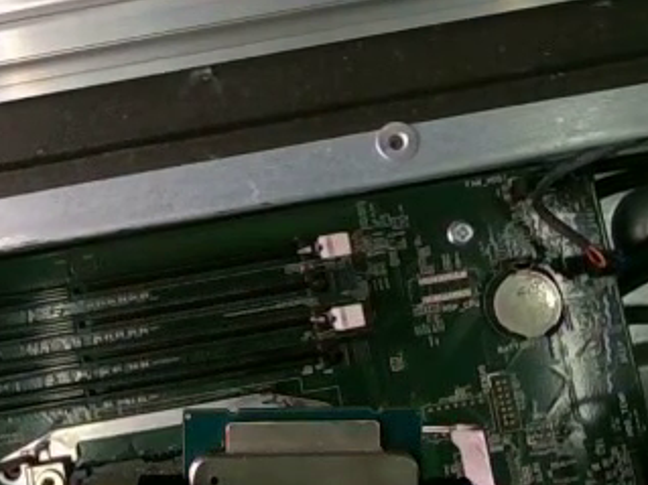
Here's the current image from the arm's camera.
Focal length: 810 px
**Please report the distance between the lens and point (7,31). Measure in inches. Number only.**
10.5

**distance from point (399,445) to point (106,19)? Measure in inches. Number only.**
7.3

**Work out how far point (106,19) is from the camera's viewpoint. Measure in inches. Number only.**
10.6

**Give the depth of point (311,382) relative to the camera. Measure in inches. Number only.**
9.7

